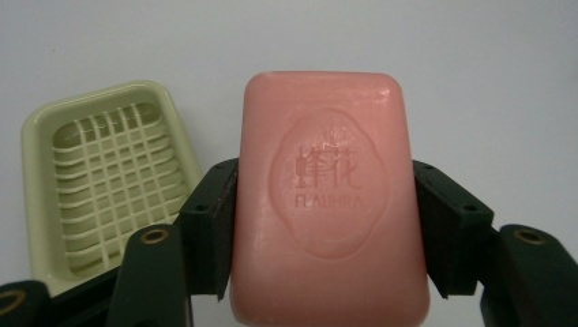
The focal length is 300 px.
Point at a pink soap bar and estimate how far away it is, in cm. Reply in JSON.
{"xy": [330, 263], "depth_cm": 7.4}
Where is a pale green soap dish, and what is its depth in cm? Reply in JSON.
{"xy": [113, 172], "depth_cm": 18.1}
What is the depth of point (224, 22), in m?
0.274
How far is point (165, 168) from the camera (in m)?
0.184
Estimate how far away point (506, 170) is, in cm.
22.1
